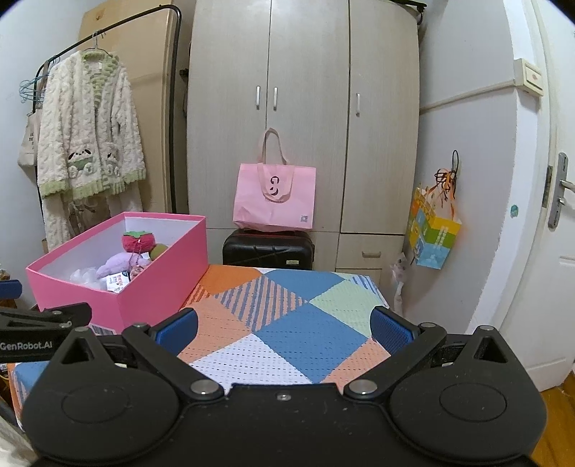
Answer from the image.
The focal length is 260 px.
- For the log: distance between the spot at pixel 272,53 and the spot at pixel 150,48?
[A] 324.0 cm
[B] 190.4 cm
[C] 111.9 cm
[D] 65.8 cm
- D
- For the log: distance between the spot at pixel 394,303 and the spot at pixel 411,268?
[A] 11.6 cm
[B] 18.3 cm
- B
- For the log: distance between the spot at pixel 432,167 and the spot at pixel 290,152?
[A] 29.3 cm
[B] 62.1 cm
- B
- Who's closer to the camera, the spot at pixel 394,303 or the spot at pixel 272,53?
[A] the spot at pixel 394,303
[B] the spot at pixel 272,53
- B
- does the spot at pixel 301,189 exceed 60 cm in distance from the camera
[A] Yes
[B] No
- A
